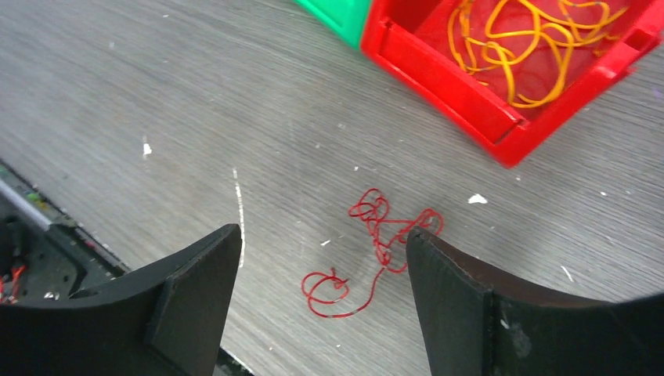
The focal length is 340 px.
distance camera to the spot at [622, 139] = 19 cm.
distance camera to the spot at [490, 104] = 18 cm.
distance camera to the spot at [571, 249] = 20 cm.
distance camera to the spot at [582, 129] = 20 cm.
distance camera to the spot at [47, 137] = 35 cm.
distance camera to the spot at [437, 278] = 11 cm.
